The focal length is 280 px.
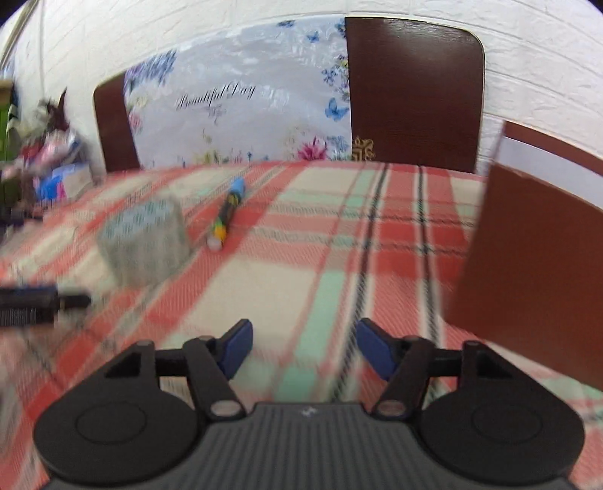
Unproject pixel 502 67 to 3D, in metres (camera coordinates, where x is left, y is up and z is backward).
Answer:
(-0.293, 0.292, -0.269)

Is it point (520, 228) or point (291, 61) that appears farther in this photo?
point (291, 61)

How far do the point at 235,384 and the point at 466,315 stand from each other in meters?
0.13

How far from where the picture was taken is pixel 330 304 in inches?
6.98

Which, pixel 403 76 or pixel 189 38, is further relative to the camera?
pixel 189 38

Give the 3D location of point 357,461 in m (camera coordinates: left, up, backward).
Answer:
(-0.009, -0.037, -0.041)

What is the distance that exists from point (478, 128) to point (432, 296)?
0.31 metres

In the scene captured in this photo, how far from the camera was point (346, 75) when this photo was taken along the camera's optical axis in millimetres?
339

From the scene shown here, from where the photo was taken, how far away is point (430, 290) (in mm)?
179

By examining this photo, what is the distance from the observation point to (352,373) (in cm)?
13.5

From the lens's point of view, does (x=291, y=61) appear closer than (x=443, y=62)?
No

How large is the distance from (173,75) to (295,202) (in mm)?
375

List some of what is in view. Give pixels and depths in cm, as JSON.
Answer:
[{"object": "blue-capped marker", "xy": [227, 213], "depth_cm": 26.3}, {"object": "brown box", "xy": [535, 264], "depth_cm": 9.8}]

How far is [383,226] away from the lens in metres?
0.25

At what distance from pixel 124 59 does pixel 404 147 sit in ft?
2.01

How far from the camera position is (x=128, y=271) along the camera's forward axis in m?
0.19

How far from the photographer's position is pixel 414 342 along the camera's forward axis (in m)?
0.09

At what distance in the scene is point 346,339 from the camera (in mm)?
154
